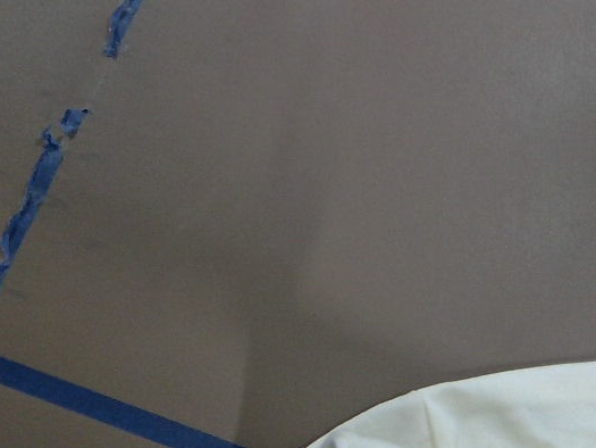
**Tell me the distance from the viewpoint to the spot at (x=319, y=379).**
About 22.8 cm.

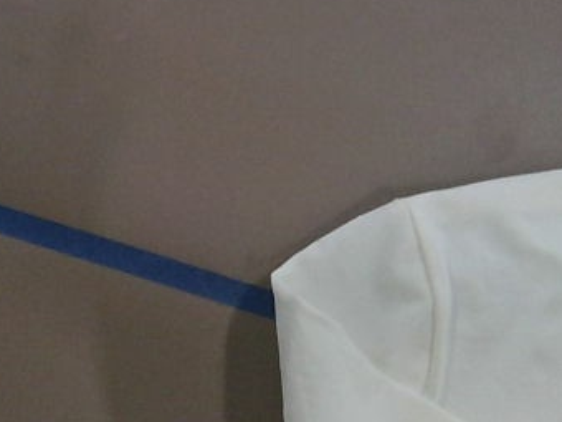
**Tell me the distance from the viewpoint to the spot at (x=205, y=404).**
About 27.7 cm.

